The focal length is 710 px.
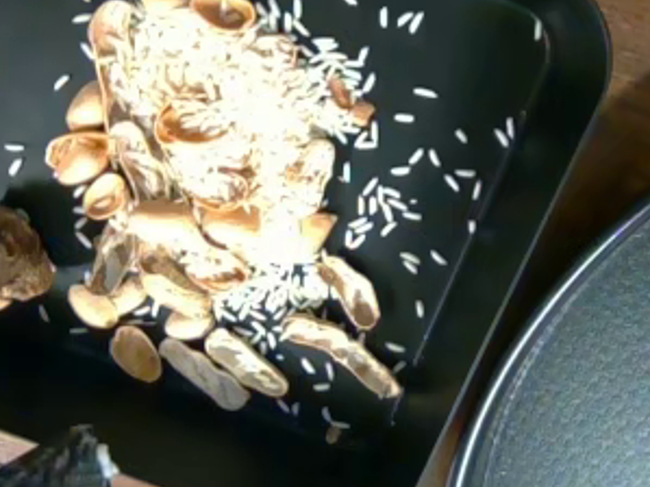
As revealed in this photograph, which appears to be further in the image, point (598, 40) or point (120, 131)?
point (120, 131)

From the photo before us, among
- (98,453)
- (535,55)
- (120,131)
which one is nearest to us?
(98,453)

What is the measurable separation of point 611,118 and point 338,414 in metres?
0.144

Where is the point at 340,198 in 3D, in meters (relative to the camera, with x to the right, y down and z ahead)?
(0.006, -0.015, 0.239)

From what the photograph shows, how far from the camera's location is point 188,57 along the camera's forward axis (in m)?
0.226

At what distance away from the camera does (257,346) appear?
0.261 meters

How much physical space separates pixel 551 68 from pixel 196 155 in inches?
4.52

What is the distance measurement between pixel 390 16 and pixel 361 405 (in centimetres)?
13.8

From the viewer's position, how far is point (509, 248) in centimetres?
21.7

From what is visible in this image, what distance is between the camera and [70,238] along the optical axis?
25.8 cm

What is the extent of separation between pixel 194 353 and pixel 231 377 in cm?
1.6

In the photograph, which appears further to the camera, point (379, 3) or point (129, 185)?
point (129, 185)

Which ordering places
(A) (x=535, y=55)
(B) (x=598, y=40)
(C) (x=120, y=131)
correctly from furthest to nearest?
(C) (x=120, y=131) > (A) (x=535, y=55) > (B) (x=598, y=40)

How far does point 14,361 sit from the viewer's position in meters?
0.266

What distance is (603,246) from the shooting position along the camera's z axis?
0.697ft

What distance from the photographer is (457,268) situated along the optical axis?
0.789 feet

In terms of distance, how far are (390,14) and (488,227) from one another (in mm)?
76

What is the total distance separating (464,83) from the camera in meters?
0.221

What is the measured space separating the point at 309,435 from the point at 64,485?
7.30 inches

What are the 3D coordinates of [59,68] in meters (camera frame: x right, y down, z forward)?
(-0.085, -0.057, 0.241)

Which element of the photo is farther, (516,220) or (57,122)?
(57,122)

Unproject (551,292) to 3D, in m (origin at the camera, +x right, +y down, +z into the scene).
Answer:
(0.073, 0.016, 0.220)

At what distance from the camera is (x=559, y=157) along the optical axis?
0.196 m
